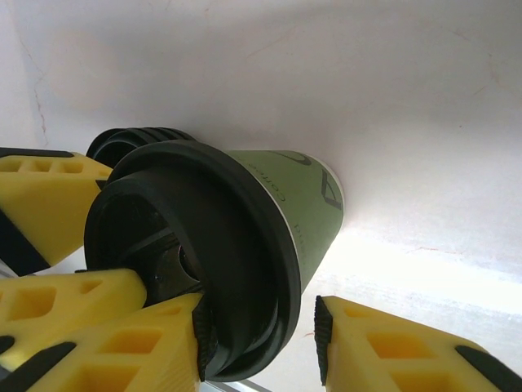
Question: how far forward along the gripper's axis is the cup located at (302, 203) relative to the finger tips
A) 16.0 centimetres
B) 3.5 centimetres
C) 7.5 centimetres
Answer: B

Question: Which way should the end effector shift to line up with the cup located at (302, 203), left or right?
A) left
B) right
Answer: B

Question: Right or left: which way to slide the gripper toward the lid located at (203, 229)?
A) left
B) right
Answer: A

